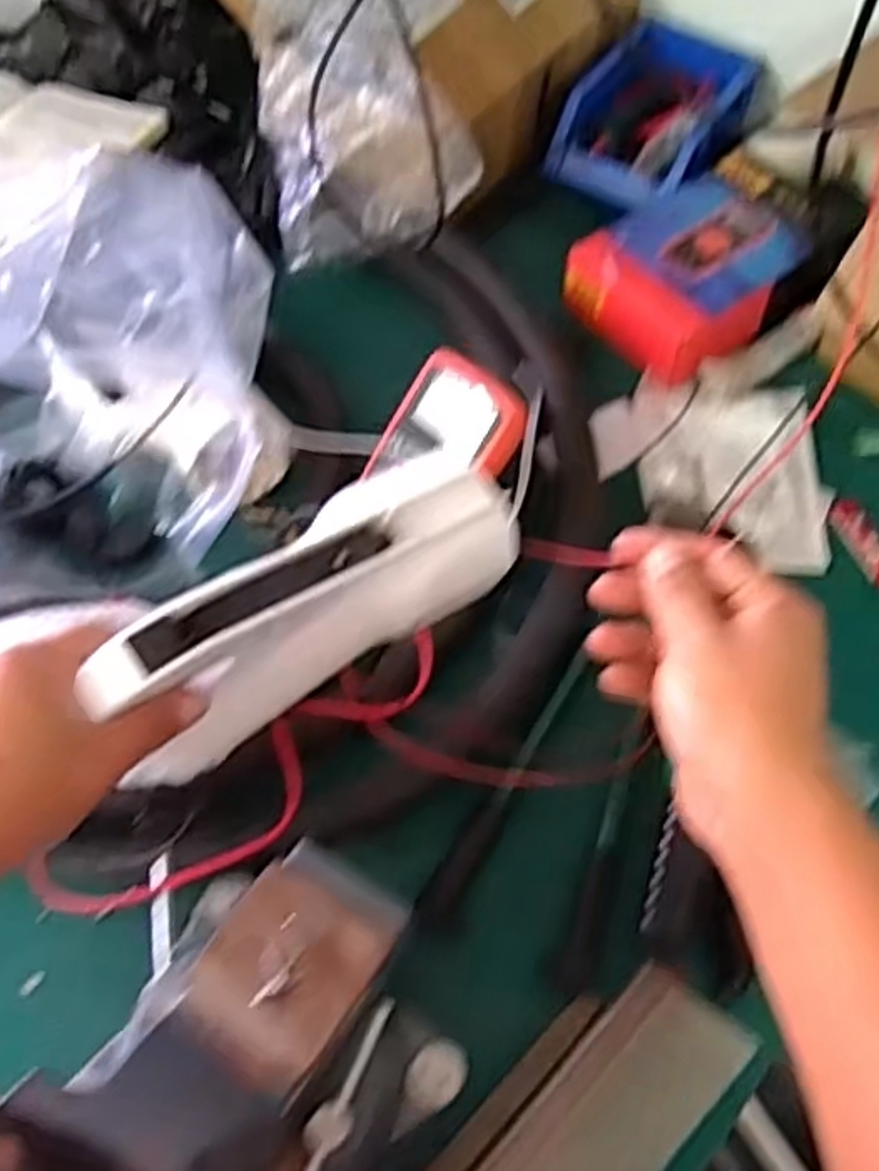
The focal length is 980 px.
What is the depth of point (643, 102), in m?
0.84
